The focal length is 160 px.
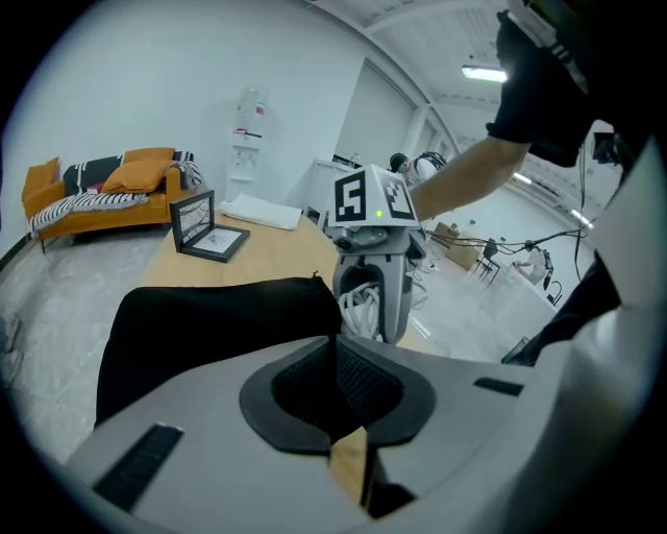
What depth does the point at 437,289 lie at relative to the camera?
147.6 cm

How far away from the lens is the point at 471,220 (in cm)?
368.7

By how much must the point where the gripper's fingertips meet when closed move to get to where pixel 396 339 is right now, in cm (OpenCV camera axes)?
(6.2, 3.1, 4.5)

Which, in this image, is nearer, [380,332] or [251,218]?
[380,332]

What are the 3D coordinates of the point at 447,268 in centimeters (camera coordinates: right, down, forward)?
(182.4, 10.1, 217.3)

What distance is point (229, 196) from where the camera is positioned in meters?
1.201

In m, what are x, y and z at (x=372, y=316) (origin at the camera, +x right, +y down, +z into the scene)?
(0.047, 0.064, 0.177)

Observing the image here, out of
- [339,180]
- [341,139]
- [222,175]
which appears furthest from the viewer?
[341,139]

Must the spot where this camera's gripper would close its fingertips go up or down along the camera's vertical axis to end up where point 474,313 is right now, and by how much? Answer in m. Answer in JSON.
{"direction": "down", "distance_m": 0.489}

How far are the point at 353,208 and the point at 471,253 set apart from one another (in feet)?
11.640

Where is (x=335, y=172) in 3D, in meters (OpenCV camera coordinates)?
(0.031, -0.921, 1.496)

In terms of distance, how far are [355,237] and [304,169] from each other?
75.17 inches

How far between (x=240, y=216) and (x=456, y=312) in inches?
69.43

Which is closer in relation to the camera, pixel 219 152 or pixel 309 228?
pixel 309 228

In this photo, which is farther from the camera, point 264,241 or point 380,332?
point 264,241

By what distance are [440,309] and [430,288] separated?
308 millimetres

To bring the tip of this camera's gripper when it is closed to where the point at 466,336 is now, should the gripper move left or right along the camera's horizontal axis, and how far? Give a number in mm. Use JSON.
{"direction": "right", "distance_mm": 1061}

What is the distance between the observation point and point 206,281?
0.779 feet

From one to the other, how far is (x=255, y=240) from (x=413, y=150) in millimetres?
3394

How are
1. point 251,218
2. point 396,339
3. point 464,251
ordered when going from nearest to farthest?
point 396,339 < point 251,218 < point 464,251

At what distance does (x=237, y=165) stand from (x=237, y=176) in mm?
100

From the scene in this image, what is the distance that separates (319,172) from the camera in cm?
168.8

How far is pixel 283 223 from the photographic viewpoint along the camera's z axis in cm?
50.7

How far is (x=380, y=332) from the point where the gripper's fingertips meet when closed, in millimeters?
68

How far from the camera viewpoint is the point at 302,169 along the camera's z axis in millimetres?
1713

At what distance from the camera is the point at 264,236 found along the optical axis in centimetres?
42.7

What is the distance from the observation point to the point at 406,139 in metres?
2.367
